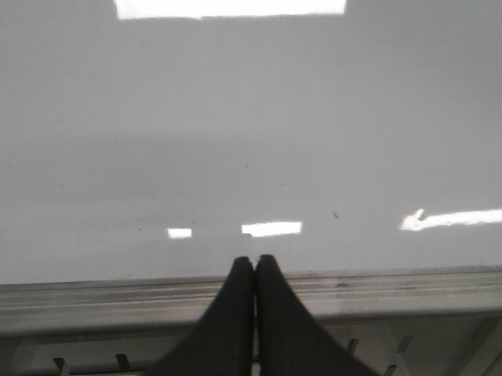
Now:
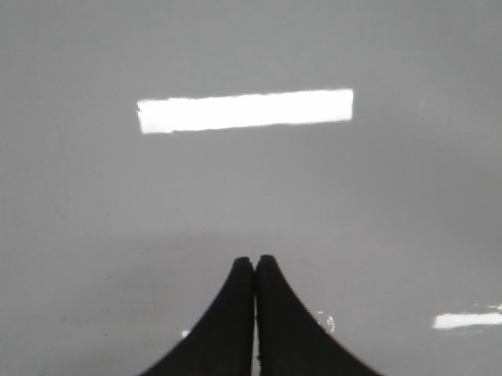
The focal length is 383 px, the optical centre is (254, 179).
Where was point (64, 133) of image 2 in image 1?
out of view
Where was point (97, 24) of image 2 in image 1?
out of view
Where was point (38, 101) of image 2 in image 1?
out of view
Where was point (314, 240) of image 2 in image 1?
[307, 89]
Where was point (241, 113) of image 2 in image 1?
out of view
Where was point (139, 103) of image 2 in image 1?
out of view
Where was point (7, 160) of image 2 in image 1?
out of view
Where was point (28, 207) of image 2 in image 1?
out of view
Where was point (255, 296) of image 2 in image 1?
on the gripper
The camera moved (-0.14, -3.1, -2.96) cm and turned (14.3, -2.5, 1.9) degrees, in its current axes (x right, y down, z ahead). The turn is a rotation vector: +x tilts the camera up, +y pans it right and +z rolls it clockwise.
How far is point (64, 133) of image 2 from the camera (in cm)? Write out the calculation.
In image 1: out of view, so can't triangulate
Depth by eye ≈ 22.0 cm
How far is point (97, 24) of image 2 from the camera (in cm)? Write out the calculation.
In image 1: out of view, so can't triangulate
Depth by eye ≈ 24.3 cm
